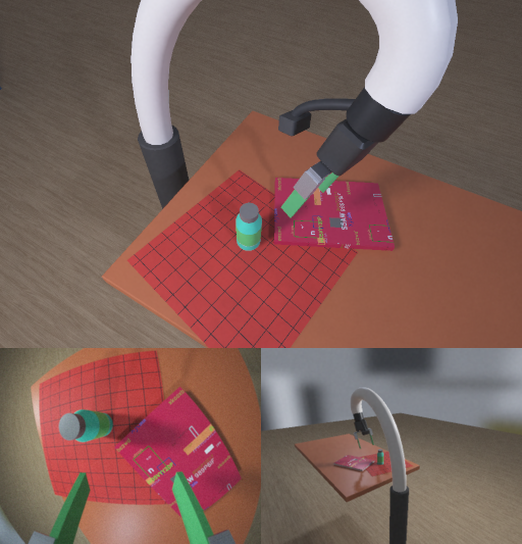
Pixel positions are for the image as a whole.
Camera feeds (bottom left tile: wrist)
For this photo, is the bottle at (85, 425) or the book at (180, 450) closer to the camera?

The bottle

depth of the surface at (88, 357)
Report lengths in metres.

About 0.194m

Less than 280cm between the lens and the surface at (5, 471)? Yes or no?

Yes

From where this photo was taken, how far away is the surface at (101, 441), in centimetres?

About 21.8cm

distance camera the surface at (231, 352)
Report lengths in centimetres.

About 14.0cm

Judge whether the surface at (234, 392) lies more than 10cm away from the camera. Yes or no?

Yes

